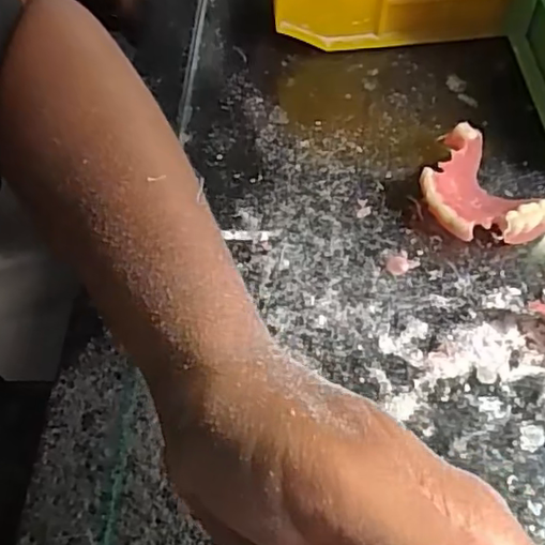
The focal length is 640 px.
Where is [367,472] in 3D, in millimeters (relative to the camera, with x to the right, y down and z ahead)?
(19, 40, 127)

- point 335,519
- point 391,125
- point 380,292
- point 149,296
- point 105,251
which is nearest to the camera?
point 335,519

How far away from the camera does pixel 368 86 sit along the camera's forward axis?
0.34m

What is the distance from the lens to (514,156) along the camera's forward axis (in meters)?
0.31

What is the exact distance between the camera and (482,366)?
0.25m

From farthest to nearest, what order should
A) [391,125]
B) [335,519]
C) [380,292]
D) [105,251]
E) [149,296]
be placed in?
[391,125] → [380,292] → [105,251] → [149,296] → [335,519]

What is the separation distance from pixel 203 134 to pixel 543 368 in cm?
19.0

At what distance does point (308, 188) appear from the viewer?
0.30m

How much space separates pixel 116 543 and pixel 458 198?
0.20 meters

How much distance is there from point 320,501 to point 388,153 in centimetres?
21.9

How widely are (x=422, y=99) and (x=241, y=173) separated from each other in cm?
10.4

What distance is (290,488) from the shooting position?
129 millimetres

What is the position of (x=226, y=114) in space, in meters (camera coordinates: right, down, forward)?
(-0.024, -0.081, 0.330)

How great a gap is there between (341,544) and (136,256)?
0.11 metres

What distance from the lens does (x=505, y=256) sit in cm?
27.8

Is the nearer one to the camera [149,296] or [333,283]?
[149,296]

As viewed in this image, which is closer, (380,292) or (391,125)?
(380,292)

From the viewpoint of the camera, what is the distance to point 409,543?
4.79 inches

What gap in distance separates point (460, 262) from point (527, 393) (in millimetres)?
62

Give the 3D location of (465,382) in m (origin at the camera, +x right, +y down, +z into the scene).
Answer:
(0.074, 0.043, 0.247)

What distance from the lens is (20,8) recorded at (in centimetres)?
26.9

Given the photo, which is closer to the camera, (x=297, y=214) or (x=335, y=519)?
(x=335, y=519)

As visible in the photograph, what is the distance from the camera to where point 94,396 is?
252 mm
